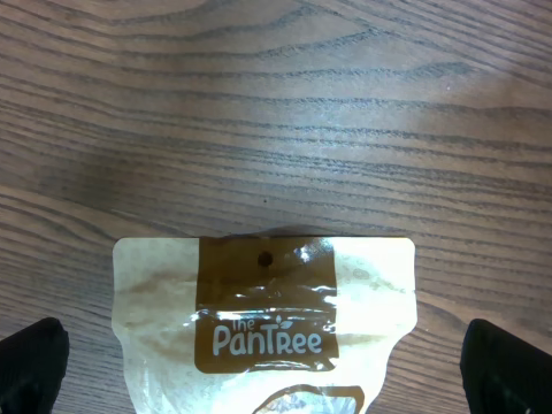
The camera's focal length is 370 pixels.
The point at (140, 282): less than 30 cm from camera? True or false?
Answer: True
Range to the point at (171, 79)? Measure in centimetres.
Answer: 17.5 cm
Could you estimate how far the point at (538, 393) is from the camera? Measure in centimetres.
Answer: 6.5 cm
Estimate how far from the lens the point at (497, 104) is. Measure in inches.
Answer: 7.6 in
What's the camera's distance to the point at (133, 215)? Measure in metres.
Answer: 0.186 m
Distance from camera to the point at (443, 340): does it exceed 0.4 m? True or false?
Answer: False
